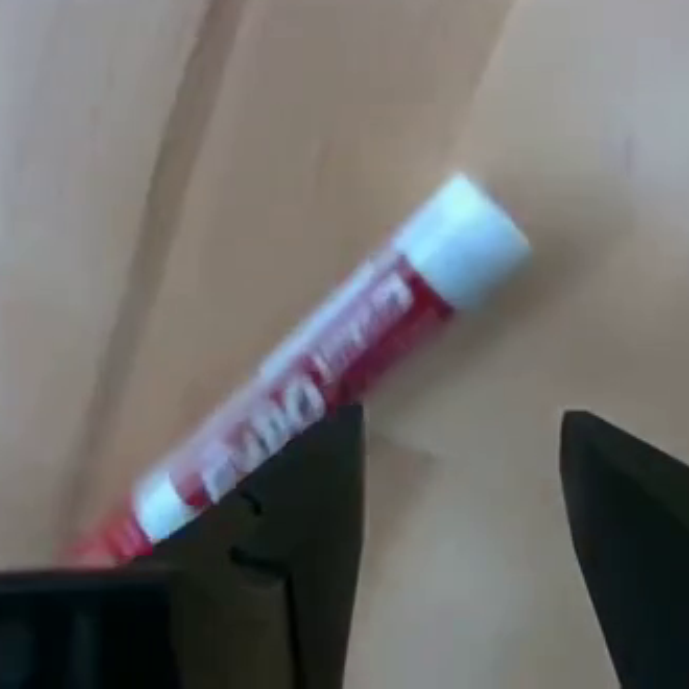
The red marker located at 330,364 sits three centimetres from the gripper's fingertips.
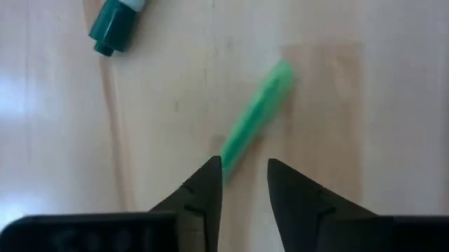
The loose green marker located at 255,117 sits three centimetres from the gripper's fingertips.
